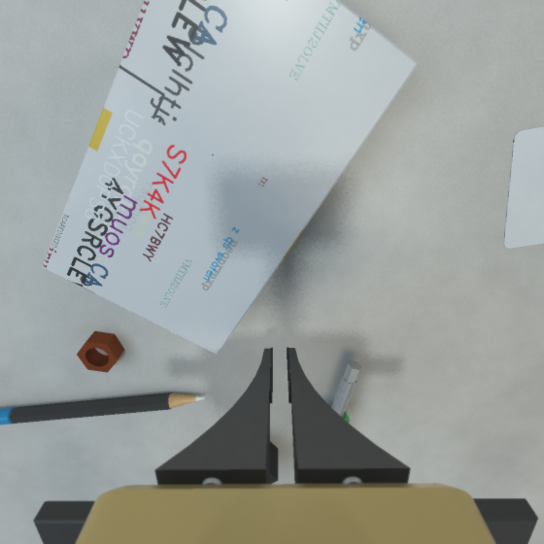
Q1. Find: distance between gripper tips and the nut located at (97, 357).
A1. I estimate 109 mm.

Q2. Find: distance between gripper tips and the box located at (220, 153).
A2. I estimate 90 mm.

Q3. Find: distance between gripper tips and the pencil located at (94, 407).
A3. I estimate 126 mm.

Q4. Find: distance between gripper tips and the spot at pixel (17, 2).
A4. I estimate 175 mm.

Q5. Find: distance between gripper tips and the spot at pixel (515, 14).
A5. I estimate 164 mm.

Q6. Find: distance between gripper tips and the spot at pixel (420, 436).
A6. I estimate 129 mm.

